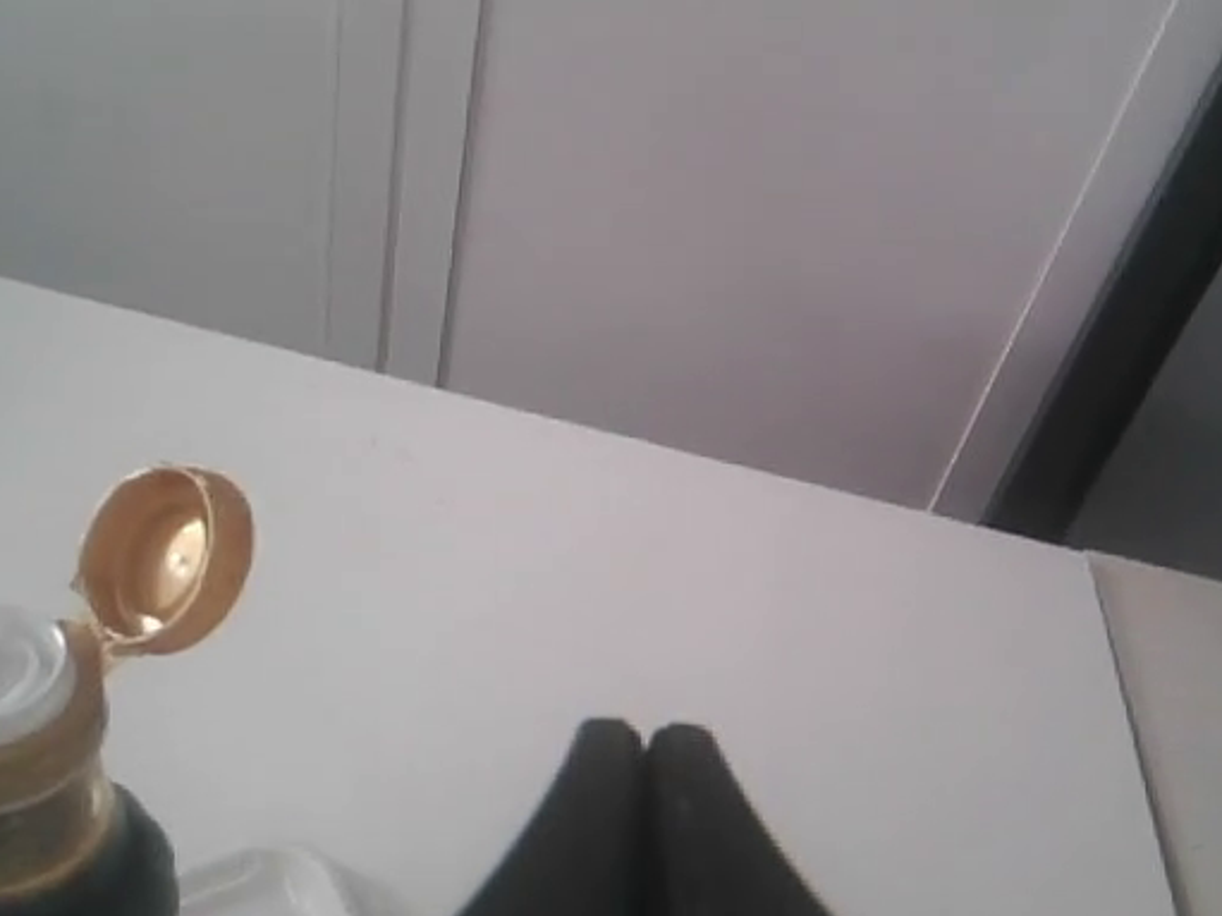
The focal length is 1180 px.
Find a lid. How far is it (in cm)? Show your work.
Location: (166, 551)
Edge pixels: (163, 467), (163, 654)
Size in the image = 654 - 467 = 187 px
Physical size ~ 4.0 cm
Depth = focal length * physical size / size in the image = 1180 * 4.0 / 187 = 25.2 cm
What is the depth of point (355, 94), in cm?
100.3
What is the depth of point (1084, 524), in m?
1.106
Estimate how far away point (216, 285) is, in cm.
115.1
